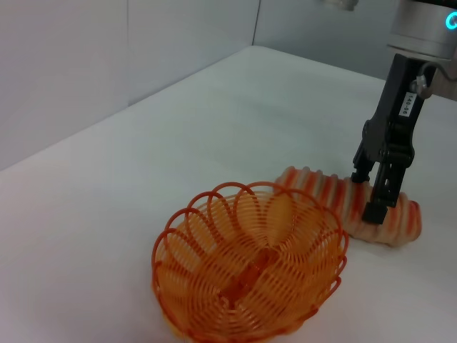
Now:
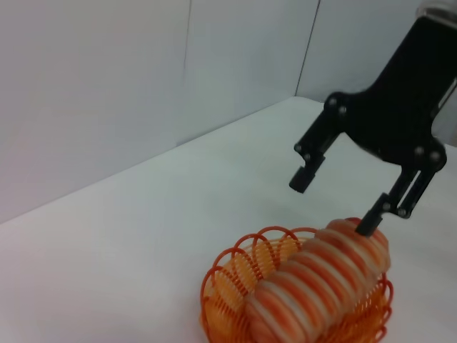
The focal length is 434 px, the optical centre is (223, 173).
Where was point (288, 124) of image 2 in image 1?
[245, 75]
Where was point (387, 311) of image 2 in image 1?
[342, 260]
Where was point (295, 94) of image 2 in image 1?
[252, 43]
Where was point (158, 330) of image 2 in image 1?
[112, 297]
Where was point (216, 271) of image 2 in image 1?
[169, 234]
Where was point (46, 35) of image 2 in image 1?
out of view
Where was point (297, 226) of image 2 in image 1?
[253, 180]
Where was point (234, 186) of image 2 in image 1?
[190, 143]
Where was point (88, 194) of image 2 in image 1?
[32, 160]
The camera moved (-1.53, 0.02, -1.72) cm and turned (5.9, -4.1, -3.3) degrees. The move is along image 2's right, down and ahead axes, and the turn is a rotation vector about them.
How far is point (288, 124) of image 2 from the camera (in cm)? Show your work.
Same point in image 1: (245, 75)
Lens distortion: small
Corrected for the turn = (245, 75) rotated by (-5.9, 4.1, 3.3) degrees = (280, 123)
Disparity in x = 280 - 288 = -8 px, too small to triangulate
Depth by eye ≈ 75.7 cm
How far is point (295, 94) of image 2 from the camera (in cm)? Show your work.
Same point in image 1: (252, 43)
Lens distortion: small
Corrected for the turn = (252, 43) rotated by (-5.9, 4.1, 3.3) degrees = (288, 92)
Disparity in x = 288 - 295 = -7 px, too small to triangulate
Depth by eye ≈ 90.1 cm
